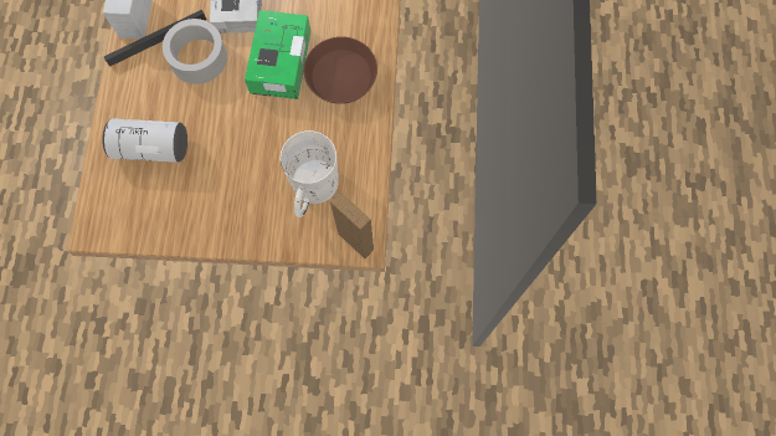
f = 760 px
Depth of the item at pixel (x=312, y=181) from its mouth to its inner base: 110 millimetres
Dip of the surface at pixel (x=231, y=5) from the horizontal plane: 0°
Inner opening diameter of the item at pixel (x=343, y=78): 122 millimetres
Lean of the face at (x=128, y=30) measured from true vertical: 0°
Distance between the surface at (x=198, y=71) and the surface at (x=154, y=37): 121 millimetres
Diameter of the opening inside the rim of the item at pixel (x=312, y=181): 84 millimetres
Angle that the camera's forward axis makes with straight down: 17°
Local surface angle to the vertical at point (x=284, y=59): 90°
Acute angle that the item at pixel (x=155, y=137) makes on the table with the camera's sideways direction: 4°
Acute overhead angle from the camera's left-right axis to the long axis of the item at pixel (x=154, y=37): 30°
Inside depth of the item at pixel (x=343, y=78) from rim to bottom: 24 millimetres
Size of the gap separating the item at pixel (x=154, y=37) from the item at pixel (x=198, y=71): 13 millimetres
